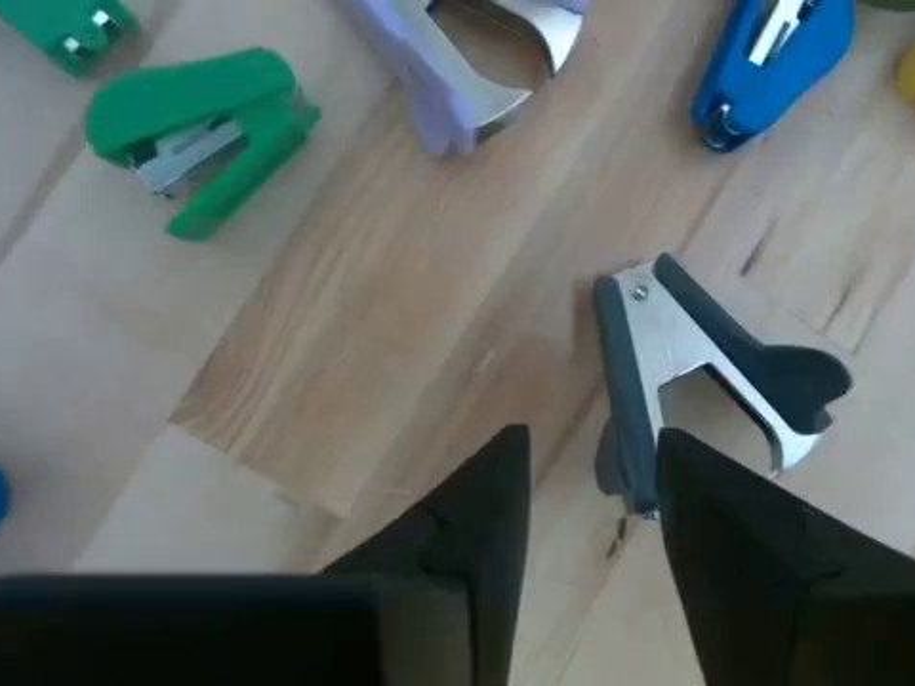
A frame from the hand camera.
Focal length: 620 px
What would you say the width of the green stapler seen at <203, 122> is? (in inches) Somewhere near 1.4 inches.
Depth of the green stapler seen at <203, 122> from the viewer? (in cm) It's 11.8 centimeters away.
